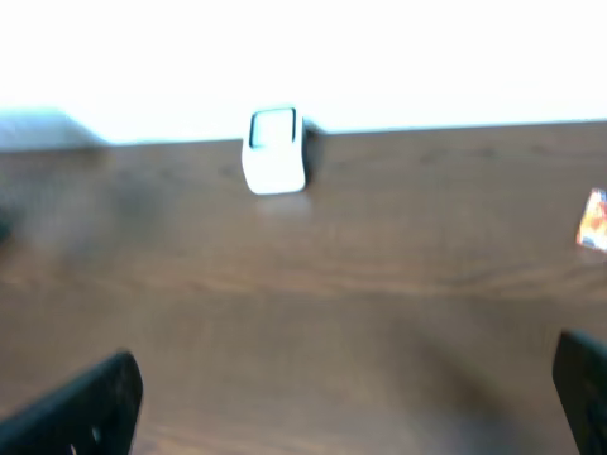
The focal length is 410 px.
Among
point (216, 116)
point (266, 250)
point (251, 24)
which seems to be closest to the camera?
point (266, 250)

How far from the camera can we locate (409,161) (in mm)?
631

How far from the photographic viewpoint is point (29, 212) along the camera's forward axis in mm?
729

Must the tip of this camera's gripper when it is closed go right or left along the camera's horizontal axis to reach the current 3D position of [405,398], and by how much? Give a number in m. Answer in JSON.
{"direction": "right", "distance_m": 0.088}

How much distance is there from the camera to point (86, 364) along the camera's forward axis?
1.576 ft

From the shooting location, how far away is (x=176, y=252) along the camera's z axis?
1.924ft

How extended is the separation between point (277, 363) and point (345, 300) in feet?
0.337

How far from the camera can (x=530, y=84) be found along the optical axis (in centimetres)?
59.3

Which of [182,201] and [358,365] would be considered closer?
[358,365]

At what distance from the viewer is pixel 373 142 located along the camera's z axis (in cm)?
68.3

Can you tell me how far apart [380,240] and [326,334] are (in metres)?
0.146

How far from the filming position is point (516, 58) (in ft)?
1.878

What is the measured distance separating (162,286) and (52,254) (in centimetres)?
21.6

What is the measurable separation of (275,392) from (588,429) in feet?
1.191

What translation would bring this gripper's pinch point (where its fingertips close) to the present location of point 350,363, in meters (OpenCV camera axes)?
(0.041, 0.103, 0.319)

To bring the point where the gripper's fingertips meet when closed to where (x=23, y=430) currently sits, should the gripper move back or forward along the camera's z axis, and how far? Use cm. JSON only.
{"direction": "back", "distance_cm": 2.8}

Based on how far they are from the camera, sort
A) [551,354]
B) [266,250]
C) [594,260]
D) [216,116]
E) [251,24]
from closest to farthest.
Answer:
[551,354], [594,260], [266,250], [251,24], [216,116]

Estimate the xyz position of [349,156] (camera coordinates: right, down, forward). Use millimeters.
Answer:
(77, -117, 669)

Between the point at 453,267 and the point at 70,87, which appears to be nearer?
the point at 453,267

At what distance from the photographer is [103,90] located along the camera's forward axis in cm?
76.1

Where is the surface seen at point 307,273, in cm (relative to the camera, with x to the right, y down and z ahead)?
(0.7, 5.7, 50.9)

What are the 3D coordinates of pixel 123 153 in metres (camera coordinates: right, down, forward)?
(-0.346, -0.143, 0.819)

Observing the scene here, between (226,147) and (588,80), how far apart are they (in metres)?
0.596

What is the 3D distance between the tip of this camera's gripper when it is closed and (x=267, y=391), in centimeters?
34.4

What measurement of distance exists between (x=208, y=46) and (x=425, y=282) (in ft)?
1.625

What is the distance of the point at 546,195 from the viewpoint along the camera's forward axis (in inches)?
20.45
